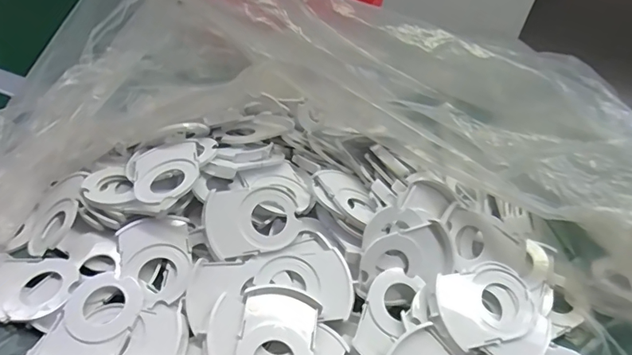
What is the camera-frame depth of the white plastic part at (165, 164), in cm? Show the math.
Opposite edges: (132, 172), (199, 172)
True size across the view ≈ 5.7 cm
Size in the image = 199 − 132 = 67 px
Focal length ≈ 460 px
Depth = focal length × true size / size in the image = 460 × 5.7 / 67 = 39.1 cm
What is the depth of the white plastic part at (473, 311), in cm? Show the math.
Opposite edges: (441, 316), (529, 294)
True size across the view ≈ 6.9 cm
Size in the image = √((529 − 441)² + (316 − 294)²) = 91 px
Depth = focal length × true size / size in the image = 460 × 6.9 / 91 = 34.9 cm
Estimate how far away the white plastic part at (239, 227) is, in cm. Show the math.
Opposite edges: (203, 224), (302, 224)
True size across the view ≈ 8.2 cm
Size in the image = 302 − 203 = 99 px
Depth = focal length × true size / size in the image = 460 × 8.2 / 99 = 38.1 cm
